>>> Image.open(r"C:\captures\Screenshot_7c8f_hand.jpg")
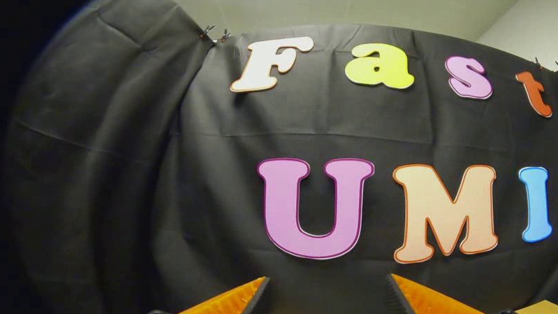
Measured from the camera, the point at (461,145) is 48.3 centimetres away.
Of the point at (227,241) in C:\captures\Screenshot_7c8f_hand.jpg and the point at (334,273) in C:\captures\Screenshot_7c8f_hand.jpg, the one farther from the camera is the point at (227,241) in C:\captures\Screenshot_7c8f_hand.jpg.
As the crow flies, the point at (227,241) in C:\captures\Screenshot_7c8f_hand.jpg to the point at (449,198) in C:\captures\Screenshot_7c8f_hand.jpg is 63.6 centimetres.
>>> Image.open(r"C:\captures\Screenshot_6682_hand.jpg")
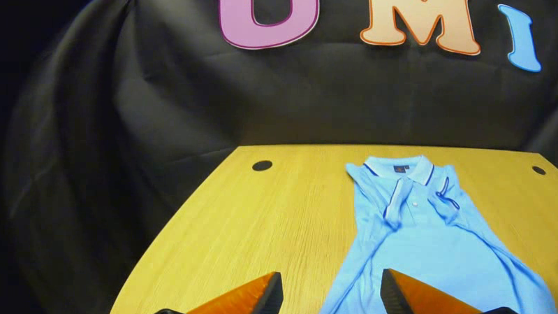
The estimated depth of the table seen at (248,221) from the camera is 37.7 centimetres.
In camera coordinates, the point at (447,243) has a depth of 22.2 centimetres.
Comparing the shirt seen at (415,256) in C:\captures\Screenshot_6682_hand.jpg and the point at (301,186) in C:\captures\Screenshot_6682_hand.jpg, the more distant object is the point at (301,186) in C:\captures\Screenshot_6682_hand.jpg.
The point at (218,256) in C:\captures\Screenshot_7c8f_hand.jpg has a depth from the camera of 59.5 centimetres.
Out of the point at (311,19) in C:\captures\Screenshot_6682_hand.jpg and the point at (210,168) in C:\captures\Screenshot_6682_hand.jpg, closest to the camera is the point at (311,19) in C:\captures\Screenshot_6682_hand.jpg.
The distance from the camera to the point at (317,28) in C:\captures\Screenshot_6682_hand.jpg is 45.6 centimetres.
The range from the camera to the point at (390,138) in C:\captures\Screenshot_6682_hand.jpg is 55.4 centimetres.
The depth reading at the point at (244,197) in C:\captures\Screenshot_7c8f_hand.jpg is 61.6 centimetres.
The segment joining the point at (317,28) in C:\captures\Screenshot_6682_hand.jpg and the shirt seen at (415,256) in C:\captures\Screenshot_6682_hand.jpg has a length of 56.8 centimetres.
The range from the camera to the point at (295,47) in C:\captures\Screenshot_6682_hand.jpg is 49.8 centimetres.
